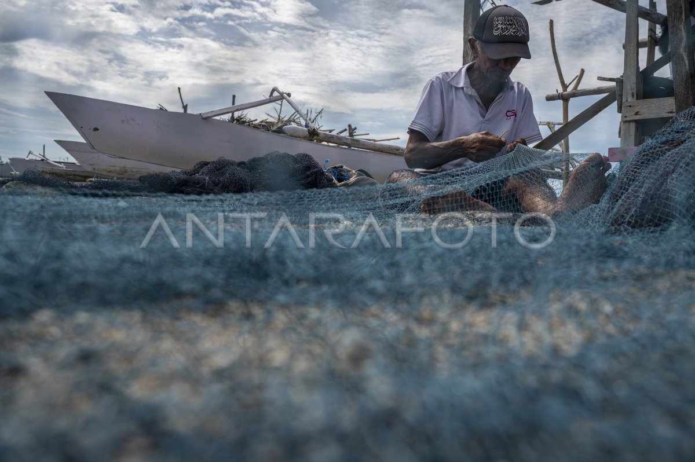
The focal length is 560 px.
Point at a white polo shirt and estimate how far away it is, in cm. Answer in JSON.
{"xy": [470, 114], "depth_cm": 227.1}
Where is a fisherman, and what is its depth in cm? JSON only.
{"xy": [479, 119], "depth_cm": 228.0}
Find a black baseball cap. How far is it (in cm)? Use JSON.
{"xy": [503, 32], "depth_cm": 207.7}
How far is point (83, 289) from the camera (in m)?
0.872
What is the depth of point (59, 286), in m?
0.875
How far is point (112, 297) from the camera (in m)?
0.864
